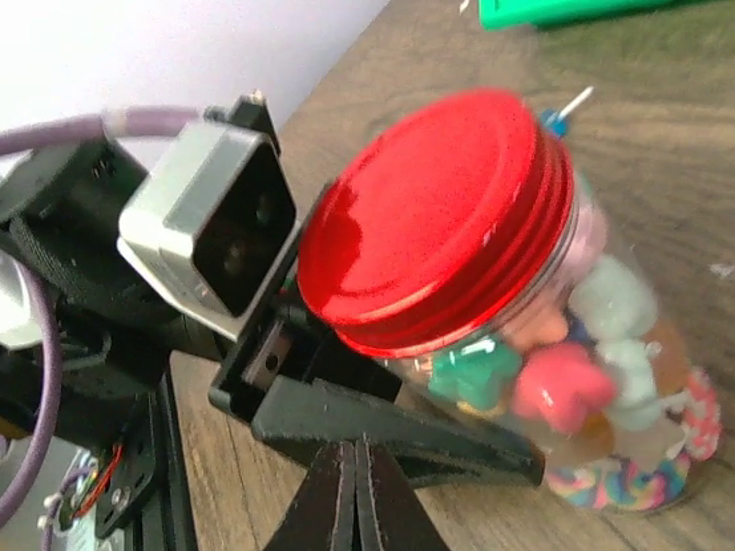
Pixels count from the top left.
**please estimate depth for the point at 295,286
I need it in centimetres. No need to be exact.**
Looks like 18 cm.

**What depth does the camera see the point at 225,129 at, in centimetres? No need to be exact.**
Estimated at 14 cm.

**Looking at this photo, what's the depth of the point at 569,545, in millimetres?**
169 mm, roughly.

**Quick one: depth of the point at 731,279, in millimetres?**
Roughly 184 mm.

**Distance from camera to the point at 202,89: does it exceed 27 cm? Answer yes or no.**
Yes.

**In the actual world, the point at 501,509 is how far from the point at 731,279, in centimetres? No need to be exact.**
Just about 11 cm.

